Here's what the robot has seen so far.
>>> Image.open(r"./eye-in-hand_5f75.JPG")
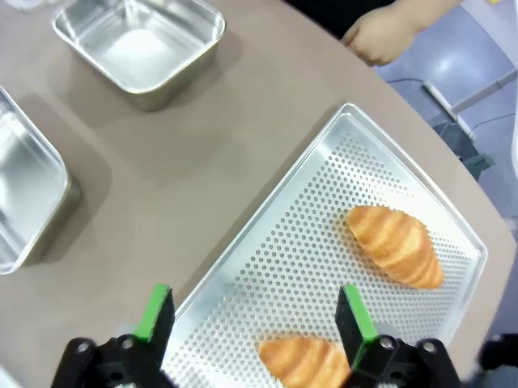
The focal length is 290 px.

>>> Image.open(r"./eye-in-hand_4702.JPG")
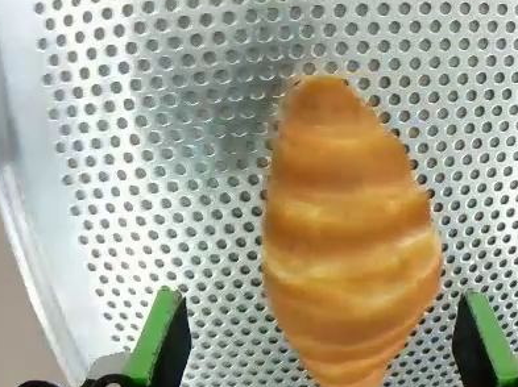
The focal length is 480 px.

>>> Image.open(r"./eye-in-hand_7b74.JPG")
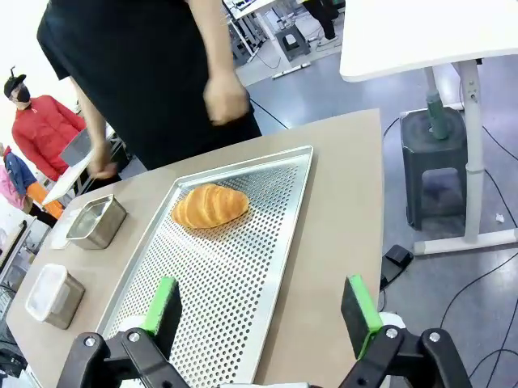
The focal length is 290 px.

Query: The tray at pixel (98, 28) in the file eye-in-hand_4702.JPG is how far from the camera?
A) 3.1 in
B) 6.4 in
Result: B)
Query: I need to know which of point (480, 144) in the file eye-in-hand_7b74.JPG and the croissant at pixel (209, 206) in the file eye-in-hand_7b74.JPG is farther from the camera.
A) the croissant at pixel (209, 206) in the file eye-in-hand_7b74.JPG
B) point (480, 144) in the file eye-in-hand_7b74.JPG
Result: B)
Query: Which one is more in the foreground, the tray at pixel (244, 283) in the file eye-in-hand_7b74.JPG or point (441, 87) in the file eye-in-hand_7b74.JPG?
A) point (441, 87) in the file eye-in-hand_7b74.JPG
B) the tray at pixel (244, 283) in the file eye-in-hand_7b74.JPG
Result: B)
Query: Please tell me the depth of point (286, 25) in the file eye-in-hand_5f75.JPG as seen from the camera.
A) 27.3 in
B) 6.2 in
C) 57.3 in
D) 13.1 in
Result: D)
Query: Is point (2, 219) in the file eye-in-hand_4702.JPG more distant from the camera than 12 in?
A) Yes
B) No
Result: B)
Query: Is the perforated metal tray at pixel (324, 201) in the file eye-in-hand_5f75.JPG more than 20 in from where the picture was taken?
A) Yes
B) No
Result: B)
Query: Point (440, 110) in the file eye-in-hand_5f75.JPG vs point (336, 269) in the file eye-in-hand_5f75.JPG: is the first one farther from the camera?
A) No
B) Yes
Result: B)
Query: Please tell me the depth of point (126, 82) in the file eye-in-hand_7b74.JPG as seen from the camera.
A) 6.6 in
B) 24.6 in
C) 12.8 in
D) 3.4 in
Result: B)
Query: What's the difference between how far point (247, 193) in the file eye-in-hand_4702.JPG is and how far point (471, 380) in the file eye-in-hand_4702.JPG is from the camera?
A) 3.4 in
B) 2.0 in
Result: A)
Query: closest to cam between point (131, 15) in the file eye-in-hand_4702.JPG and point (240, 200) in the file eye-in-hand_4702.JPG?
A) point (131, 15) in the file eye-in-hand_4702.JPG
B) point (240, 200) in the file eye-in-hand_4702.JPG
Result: A)
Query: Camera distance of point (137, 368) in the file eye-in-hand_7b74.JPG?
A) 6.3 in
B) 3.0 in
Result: B)
